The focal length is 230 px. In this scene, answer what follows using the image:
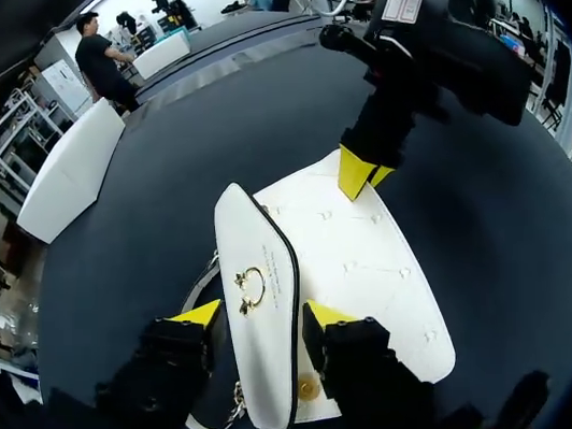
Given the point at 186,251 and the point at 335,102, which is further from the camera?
the point at 335,102

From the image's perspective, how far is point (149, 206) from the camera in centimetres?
32.4

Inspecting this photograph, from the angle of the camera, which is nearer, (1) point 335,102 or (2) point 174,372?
(2) point 174,372

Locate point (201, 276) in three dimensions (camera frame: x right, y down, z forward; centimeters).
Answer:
(-9.3, 6.9, 23.4)

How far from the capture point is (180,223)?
0.945ft

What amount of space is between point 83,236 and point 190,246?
0.335 m

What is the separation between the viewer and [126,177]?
0.402m

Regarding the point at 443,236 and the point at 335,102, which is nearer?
the point at 443,236

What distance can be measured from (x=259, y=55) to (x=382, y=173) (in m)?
0.645

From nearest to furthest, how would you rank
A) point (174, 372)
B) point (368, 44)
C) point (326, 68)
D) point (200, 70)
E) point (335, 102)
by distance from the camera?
1. point (174, 372)
2. point (368, 44)
3. point (335, 102)
4. point (326, 68)
5. point (200, 70)

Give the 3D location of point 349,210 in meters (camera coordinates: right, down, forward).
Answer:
(0.049, -0.004, 0.169)

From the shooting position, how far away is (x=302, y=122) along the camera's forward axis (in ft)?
1.110

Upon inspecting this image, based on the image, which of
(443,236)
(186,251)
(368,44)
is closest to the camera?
(368,44)

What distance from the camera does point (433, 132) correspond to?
0.272 m

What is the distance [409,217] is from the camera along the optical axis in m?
0.218

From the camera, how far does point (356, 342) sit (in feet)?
0.237

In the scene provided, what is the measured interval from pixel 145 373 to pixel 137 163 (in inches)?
19.33

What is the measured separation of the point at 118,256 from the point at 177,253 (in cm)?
13.2

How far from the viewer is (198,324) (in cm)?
8.2

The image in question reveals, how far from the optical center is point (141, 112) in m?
0.623

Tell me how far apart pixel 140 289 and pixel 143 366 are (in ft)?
0.794

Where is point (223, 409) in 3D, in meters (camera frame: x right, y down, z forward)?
(-0.055, 0.187, 0.152)

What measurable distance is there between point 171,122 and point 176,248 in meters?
0.372
